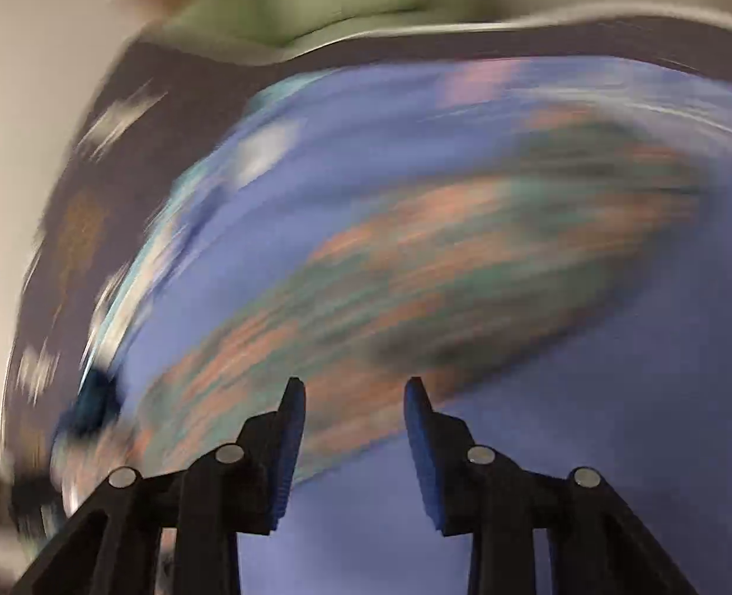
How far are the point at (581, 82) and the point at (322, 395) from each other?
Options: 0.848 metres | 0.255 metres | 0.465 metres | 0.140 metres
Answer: 0.255 metres
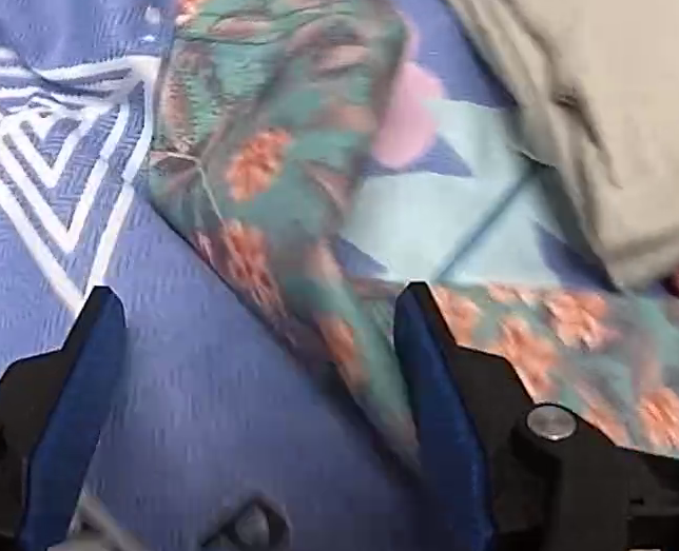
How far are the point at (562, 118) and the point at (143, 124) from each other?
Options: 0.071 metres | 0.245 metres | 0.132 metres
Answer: 0.132 metres
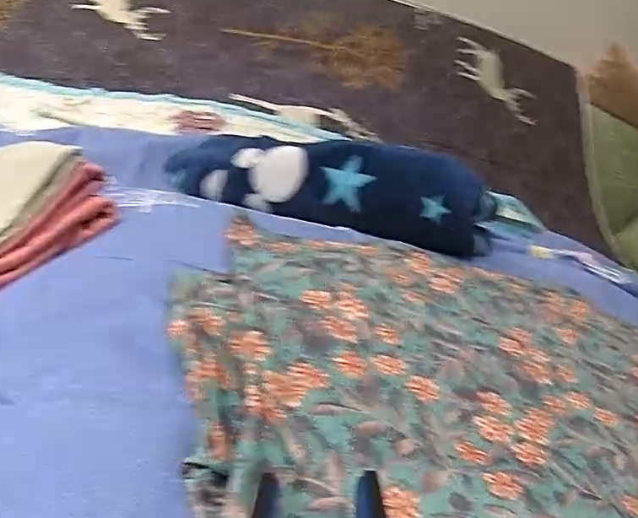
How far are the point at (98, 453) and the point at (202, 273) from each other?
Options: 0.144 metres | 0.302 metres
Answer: 0.144 metres
